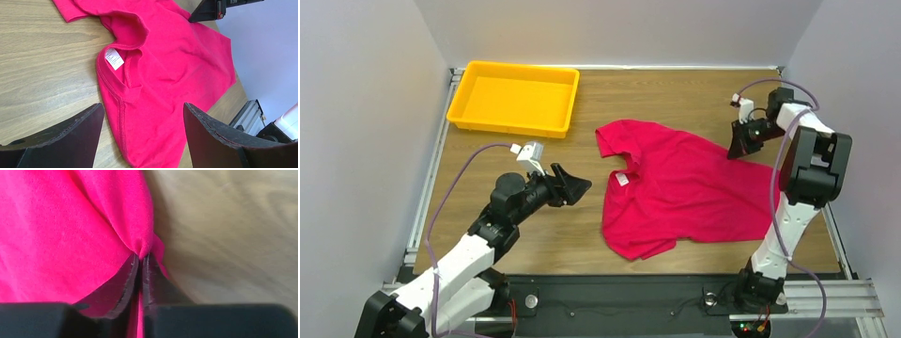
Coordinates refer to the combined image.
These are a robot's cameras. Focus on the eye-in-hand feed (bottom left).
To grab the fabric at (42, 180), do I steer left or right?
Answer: left
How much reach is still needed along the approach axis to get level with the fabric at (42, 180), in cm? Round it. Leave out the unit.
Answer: 4
